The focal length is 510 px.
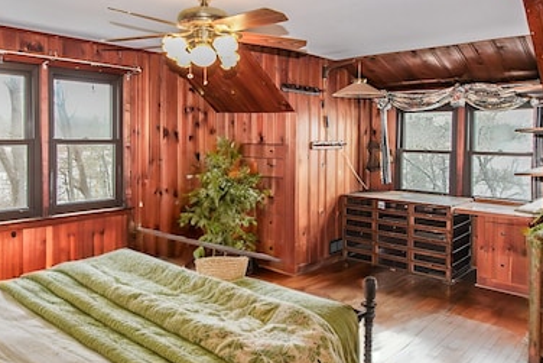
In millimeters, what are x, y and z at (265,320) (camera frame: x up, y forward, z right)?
(-592, 2174, -30)

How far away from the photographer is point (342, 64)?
5.79 metres

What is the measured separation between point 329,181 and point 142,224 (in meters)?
2.16

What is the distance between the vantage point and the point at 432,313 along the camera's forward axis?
172 inches

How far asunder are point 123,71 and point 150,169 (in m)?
0.98

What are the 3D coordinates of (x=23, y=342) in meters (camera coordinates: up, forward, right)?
(-0.67, 2.05, -1.03)

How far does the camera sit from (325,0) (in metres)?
3.37

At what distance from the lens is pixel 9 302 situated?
2.53m

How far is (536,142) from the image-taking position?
17.3 ft

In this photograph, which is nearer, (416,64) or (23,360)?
(23,360)

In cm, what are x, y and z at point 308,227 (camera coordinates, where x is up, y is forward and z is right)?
(-50, 557, 39)

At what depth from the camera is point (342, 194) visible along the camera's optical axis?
6077mm

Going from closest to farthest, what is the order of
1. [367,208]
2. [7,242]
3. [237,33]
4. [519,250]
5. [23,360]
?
[23,360], [237,33], [7,242], [519,250], [367,208]

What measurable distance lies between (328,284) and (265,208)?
43.1 inches

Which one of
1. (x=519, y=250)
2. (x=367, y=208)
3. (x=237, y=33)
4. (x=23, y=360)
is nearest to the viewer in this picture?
(x=23, y=360)

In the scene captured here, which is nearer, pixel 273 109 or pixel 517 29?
pixel 517 29

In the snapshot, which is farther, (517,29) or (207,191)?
(207,191)

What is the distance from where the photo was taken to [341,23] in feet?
13.2

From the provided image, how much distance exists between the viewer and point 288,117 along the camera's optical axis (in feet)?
17.6

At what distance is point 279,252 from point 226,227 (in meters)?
0.76

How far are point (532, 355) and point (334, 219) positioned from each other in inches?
111

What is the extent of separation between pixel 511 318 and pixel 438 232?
3.93ft

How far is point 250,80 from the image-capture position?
5.05 meters
